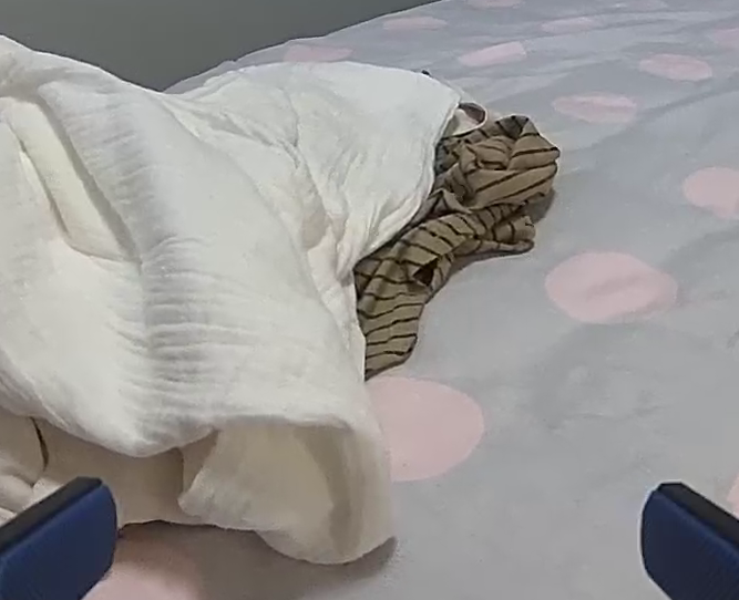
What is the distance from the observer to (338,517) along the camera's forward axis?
299 millimetres

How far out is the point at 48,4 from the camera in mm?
1476

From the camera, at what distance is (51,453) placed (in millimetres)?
338

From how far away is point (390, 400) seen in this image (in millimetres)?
396

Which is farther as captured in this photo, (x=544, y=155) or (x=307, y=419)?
(x=544, y=155)

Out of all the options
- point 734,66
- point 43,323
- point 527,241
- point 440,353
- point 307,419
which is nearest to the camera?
point 307,419

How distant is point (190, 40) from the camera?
5.536 feet

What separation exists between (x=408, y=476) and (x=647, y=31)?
0.694m

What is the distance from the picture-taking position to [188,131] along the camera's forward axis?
1.206 feet

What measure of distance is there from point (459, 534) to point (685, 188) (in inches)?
13.08

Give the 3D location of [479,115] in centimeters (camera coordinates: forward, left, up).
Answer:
(60.8, -8.2, 13.8)

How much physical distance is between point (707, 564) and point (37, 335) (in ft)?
0.918

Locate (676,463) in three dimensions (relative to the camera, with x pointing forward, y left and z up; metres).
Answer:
(0.335, -0.132, -0.071)

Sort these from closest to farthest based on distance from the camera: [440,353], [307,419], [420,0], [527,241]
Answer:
[307,419] < [440,353] < [527,241] < [420,0]

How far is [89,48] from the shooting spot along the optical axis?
5.126ft

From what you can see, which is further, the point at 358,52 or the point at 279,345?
the point at 358,52

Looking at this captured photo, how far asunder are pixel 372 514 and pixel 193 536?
0.089 meters

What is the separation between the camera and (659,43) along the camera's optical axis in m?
0.823

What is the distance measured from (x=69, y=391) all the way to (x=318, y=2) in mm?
1686

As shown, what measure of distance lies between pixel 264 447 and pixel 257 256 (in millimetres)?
75

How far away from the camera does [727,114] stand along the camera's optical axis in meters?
0.642

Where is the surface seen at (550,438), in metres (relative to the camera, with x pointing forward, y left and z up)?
(0.358, -0.080, -0.062)
